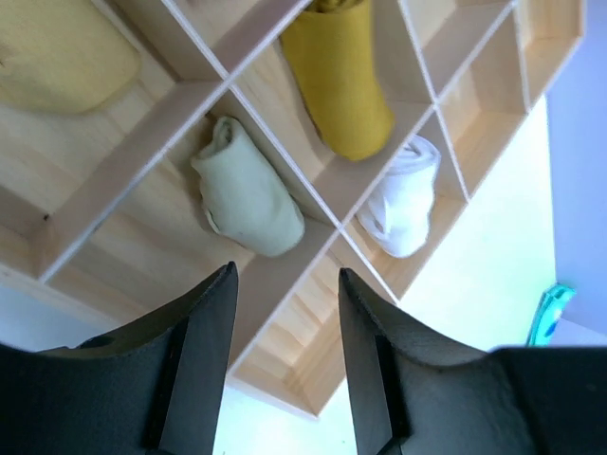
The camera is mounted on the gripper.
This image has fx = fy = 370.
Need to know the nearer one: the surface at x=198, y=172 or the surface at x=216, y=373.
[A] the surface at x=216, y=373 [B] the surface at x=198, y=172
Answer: [A] the surface at x=216, y=373
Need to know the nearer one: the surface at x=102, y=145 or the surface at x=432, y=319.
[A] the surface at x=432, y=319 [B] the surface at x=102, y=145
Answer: [B] the surface at x=102, y=145
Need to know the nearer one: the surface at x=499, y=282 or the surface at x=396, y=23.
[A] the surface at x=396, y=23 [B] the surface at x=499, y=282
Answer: [A] the surface at x=396, y=23
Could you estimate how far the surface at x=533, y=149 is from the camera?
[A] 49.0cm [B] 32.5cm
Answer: [A] 49.0cm
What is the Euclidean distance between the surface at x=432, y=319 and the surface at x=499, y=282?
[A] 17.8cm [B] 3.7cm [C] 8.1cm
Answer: [A] 17.8cm
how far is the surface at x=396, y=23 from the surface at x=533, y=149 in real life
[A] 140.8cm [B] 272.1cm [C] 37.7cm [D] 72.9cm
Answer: [C] 37.7cm
